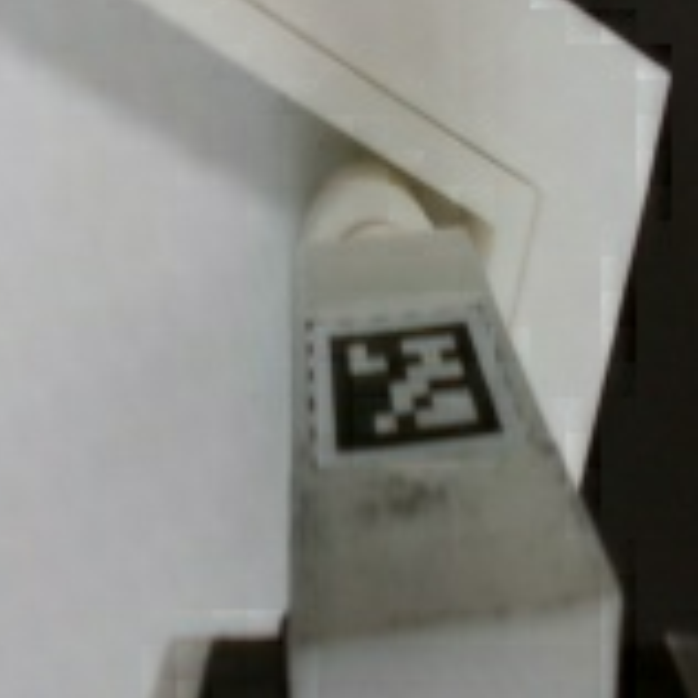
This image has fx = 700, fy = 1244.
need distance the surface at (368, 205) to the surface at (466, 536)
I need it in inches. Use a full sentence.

The distance of the surface at (368, 205) from the surface at (466, 536) is about 2.9 inches.

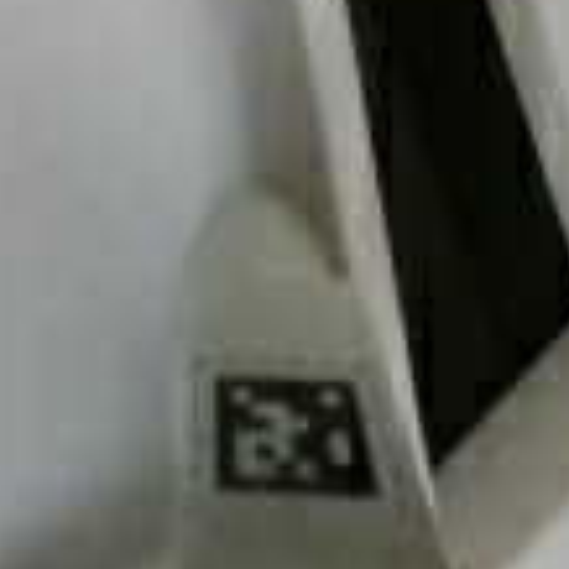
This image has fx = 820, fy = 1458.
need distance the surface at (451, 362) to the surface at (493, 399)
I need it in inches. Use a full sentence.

The distance of the surface at (451, 362) from the surface at (493, 399) is about 0.4 inches.

